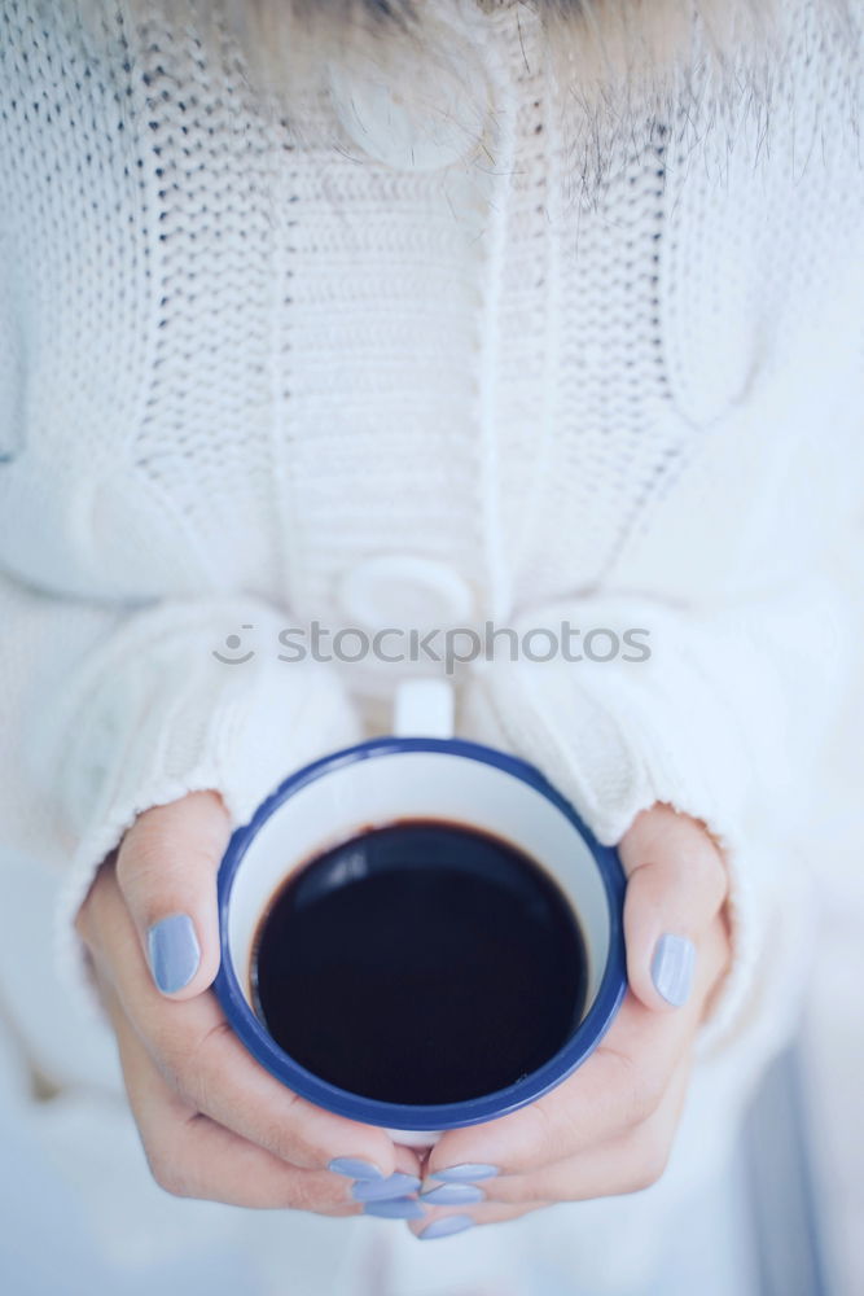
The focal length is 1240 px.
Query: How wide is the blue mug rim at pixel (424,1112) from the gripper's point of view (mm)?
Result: 83 mm
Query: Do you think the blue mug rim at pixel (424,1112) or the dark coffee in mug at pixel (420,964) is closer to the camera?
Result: It's the blue mug rim.
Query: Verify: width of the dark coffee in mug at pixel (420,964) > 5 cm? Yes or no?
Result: yes
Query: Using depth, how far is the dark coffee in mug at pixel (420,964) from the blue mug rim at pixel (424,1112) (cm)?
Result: It's about 5.1 cm.
